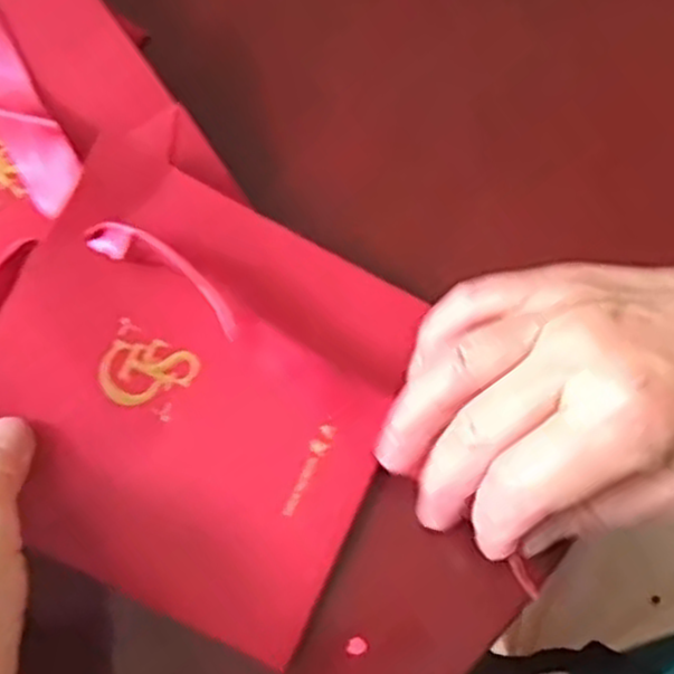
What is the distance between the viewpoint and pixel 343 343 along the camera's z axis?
1.010 feet

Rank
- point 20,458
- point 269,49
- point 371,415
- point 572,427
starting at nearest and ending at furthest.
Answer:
point 572,427 → point 20,458 → point 371,415 → point 269,49

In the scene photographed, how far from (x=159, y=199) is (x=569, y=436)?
158 mm

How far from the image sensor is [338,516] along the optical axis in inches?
11.74

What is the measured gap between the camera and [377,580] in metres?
0.296

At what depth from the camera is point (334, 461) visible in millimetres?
304

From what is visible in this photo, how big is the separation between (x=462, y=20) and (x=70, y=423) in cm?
25.0

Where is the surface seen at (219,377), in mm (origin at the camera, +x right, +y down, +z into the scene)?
(-42, 14, 306)

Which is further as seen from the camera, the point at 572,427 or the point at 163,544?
the point at 163,544

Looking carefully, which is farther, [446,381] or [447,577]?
[447,577]

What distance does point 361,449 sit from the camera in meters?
0.304

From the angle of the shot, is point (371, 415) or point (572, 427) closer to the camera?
point (572, 427)

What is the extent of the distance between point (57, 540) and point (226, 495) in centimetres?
5.8

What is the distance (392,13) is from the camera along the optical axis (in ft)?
1.308

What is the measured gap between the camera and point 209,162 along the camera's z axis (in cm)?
32.8

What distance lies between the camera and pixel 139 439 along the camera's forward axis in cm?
29.6

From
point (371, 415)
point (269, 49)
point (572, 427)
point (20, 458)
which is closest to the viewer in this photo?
point (572, 427)

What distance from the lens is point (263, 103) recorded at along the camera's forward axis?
1.306ft

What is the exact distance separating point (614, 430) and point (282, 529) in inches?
4.53

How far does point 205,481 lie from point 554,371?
123 mm

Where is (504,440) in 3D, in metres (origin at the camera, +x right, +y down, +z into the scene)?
(0.049, 0.031, 0.259)

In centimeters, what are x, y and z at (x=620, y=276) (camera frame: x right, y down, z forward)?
(9.1, -1.9, 28.7)

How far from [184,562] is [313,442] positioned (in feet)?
0.198
